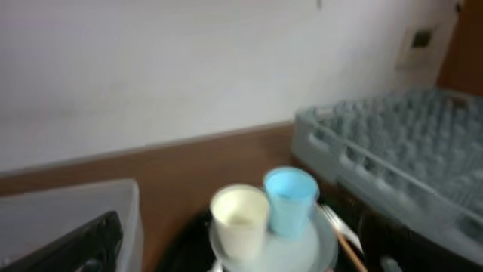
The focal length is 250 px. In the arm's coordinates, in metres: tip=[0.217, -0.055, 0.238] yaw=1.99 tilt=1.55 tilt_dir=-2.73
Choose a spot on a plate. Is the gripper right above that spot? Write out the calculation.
Plate: pixel (321, 242)
Where the gripper would land: below the image
Gap right in the image ≈ 0.121 m
Gap up in the image ≈ 0.187 m
Image right, in the arm's axes = (cos(yaw), sin(yaw)) = (cos(1.99), sin(1.99)) = (-0.407, 0.913)
Image up, in the arm's axes = (-sin(yaw), cos(yaw)) = (-0.913, -0.407)
Move = gap right * image right + gap up * image up = 0.121 * (-0.407, 0.913) + 0.187 * (-0.913, -0.407) = (-0.220, 0.034) m
New position = tip + move = (0.217, -0.055) + (-0.220, 0.034) = (-0.003, -0.021) m
Distance to move = sqrt((-0.220)^2 + 0.034^2) = 0.223 m
Lined up (within 0.02 m)? 0.223 >= 0.02, so no
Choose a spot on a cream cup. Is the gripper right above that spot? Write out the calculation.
Cream cup: pixel (239, 219)
Where the gripper would land: below the image
Gap right in the image ≈ -0.004 m
Gap up in the image ≈ 0.204 m
Image right, in the arm's axes = (cos(yaw), sin(yaw)) = (cos(1.99), sin(1.99)) = (-0.407, 0.913)
Image up, in the arm's axes = (-sin(yaw), cos(yaw)) = (-0.913, -0.407)
Move = gap right * image right + gap up * image up = -0.004 * (-0.407, 0.913) + 0.204 * (-0.913, -0.407) = (-0.185, -0.087) m
New position = tip + move = (0.217, -0.055) + (-0.185, -0.087) = (0.032, -0.142) m
Distance to move = sqrt((-0.185)^2 + (-0.087)^2) = 0.204 m
Lined up (within 0.02 m)? 0.204 >= 0.02, so no
